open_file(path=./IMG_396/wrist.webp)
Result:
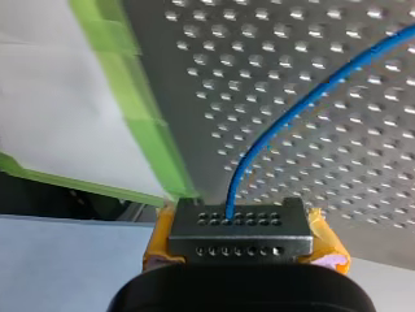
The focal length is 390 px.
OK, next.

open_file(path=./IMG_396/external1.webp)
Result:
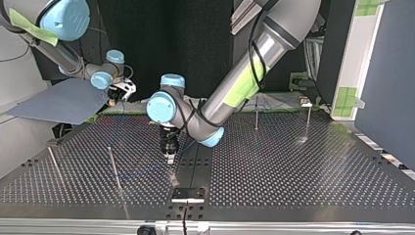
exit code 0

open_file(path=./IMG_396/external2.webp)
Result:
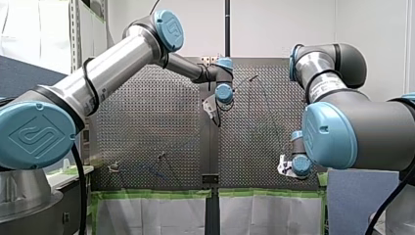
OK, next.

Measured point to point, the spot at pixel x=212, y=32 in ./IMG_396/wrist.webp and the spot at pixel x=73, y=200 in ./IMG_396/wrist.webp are 81 cm apart.
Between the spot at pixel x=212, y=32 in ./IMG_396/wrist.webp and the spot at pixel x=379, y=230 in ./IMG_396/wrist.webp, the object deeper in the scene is the spot at pixel x=379, y=230 in ./IMG_396/wrist.webp.
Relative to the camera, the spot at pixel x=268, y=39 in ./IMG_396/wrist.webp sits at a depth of 23 cm.
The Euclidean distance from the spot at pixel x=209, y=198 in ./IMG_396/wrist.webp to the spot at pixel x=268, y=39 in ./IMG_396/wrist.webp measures 20 cm.
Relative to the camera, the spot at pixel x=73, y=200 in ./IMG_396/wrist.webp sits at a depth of 96 cm.
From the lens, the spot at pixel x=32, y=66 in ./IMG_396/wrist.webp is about 36 cm away.
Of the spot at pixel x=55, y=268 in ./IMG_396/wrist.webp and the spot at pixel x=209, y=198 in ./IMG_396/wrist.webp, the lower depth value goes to the spot at pixel x=209, y=198 in ./IMG_396/wrist.webp.
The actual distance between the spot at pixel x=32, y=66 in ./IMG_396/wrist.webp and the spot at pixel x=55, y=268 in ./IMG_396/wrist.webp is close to 32 cm.
